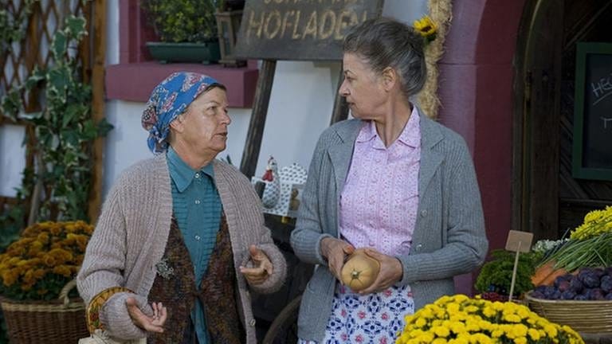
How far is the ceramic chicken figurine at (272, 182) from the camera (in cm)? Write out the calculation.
Endpoints: (271, 156), (270, 208)
Real size ≈ 23.2 cm
Size in pixels = √((271 - 270)² + (208 - 156)²) = 52 px
Focal length ≈ 1960 px
Depth = focal length × real size / size in pixels = 1960 × 23.2 / 52 = 874.5 cm
